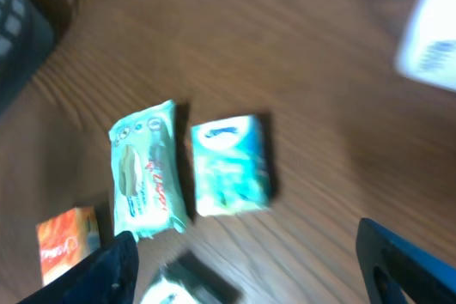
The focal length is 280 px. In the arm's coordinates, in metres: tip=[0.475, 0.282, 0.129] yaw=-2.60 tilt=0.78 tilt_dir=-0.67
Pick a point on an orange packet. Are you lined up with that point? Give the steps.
Orange packet: at (68, 236)
Going straight down, the gripper lands at: (295, 240)
Offset right in the image ≈ -0.201 m
Offset up in the image ≈ 0.000 m
Image right, in the arm's axes = (cos(yaw), sin(yaw)) = (cos(-2.60), sin(-2.60)) = (-0.857, -0.516)
Image up, in the arm's axes = (-sin(yaw), cos(yaw)) = (0.516, -0.857)
Move = offset right × image right + offset up × image up = -0.201 × (-0.857, -0.516) + 0.000 × (0.516, -0.857) = (0.172, 0.104) m
Goal = tip + move = (0.475, 0.282) + (0.172, 0.104) = (0.647, 0.386) m
Length of the move = √(0.172² + 0.104²) = 0.201 m
Lined up (within 0.02 m)? 0.201 ≥ 0.02, so no
